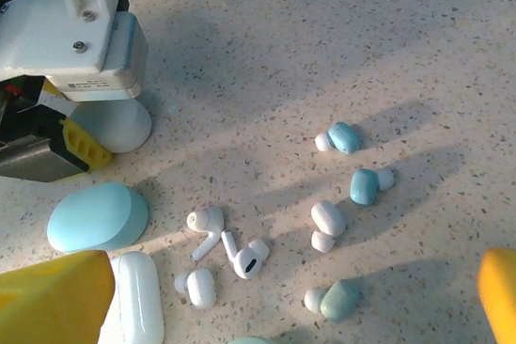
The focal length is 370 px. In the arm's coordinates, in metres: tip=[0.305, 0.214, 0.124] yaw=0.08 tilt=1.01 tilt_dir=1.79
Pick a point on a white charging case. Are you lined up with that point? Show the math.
White charging case: at (132, 330)
Spot straight below the gripper: (341, 307)
Gap right in the image ~ -0.108 m
Gap up in the image ~ -0.008 m
Image right, in the arm's axes = (cos(yaw), sin(yaw)) = (cos(0.08), sin(0.08)) = (0.997, 0.080)
Image up, in the arm's axes = (-sin(yaw), cos(yaw)) = (-0.080, 0.997)
Move = gap right * image right + gap up * image up = -0.108 * (0.997, 0.080) + (-0.008) * (-0.080, 0.997) = (-0.107, -0.017) m
New position = tip + move = (0.305, 0.214) + (-0.107, -0.017) = (0.198, 0.197) m
Distance to move = sqrt((-0.107)**2 + (-0.017)**2) = 0.108 m
Lined up (within 0.02 m)? 0.108 >= 0.02, so no
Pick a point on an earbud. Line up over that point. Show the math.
Earbud: at (207, 220)
Spot straight below the gripper: (341, 307)
Gap right in the image ~ -0.073 m
Gap up in the image ~ 0.048 m
Image right, in the arm's axes = (cos(yaw), sin(yaw)) = (cos(0.08), sin(0.08)) = (0.997, 0.080)
Image up, in the arm's axes = (-sin(yaw), cos(yaw)) = (-0.080, 0.997)
Move = gap right * image right + gap up * image up = -0.073 * (0.997, 0.080) + 0.048 * (-0.080, 0.997) = (-0.077, 0.042) m
New position = tip + move = (0.305, 0.214) + (-0.077, 0.042) = (0.228, 0.256) m
Distance to move = sqrt((-0.077)**2 + 0.042**2) = 0.088 m
Lined up before the move (within 0.02 m)? 0.088 >= 0.02, so no
